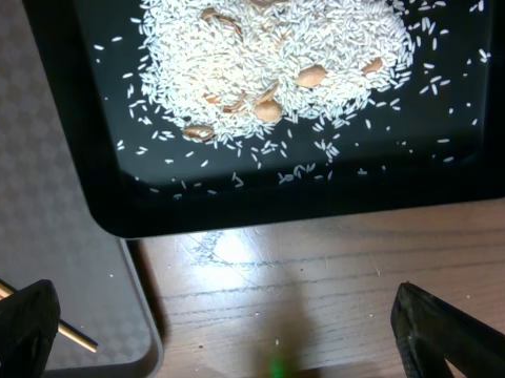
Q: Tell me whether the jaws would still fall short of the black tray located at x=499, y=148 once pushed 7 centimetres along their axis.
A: Yep.
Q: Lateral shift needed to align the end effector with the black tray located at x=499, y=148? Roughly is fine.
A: It's 7 inches right.
